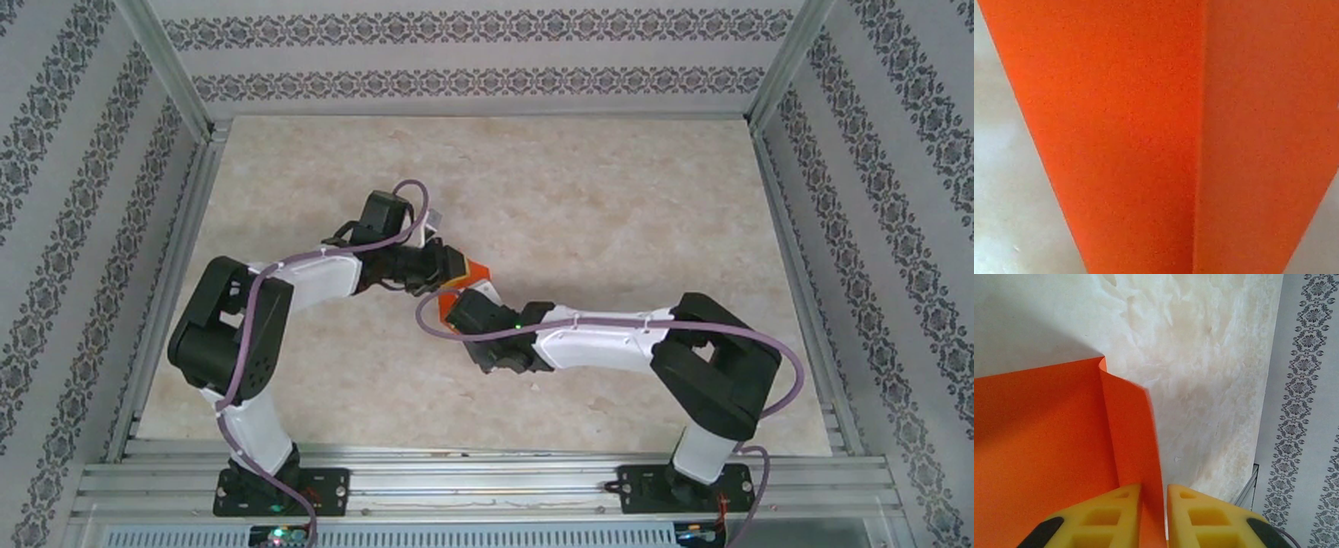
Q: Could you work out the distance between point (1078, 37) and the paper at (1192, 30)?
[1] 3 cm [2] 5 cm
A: [1] 3 cm
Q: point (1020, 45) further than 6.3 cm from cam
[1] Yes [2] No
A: [1] Yes
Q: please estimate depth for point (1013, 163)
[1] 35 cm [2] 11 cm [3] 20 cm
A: [2] 11 cm
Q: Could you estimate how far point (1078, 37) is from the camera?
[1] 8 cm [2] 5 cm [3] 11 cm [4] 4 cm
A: [3] 11 cm
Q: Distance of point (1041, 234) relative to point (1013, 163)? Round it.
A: 2 cm.
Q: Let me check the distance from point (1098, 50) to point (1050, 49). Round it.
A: 1 cm.
